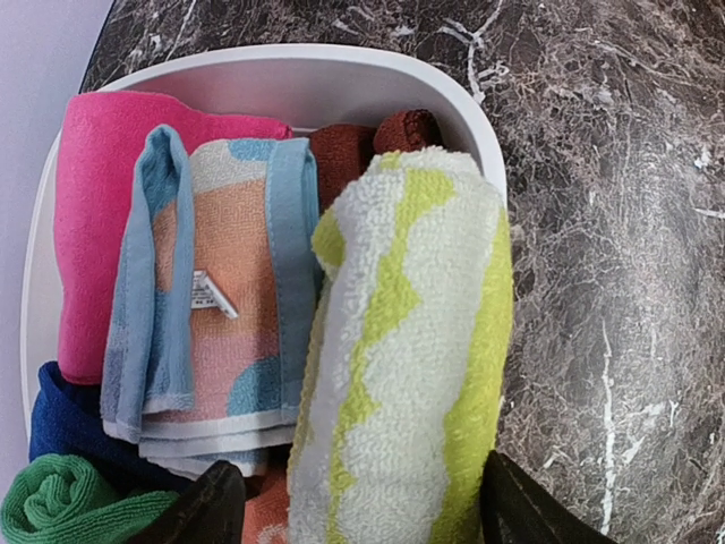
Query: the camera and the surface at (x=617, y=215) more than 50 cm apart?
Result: no
